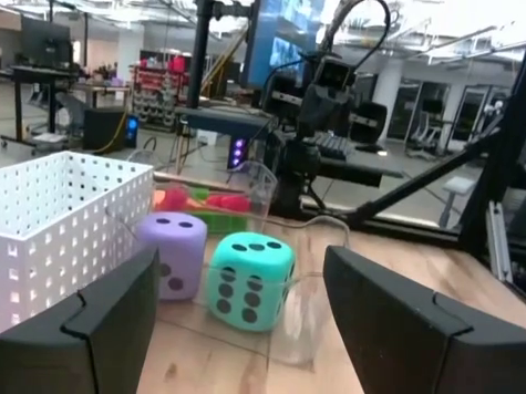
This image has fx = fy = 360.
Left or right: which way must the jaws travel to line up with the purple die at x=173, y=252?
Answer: Left
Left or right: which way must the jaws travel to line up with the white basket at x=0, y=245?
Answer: Left
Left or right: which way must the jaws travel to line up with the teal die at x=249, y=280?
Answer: Right
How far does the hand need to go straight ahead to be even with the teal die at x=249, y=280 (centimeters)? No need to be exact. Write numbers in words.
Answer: Twenty-one centimetres
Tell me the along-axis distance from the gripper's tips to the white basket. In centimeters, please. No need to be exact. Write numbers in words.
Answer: Fourteen centimetres
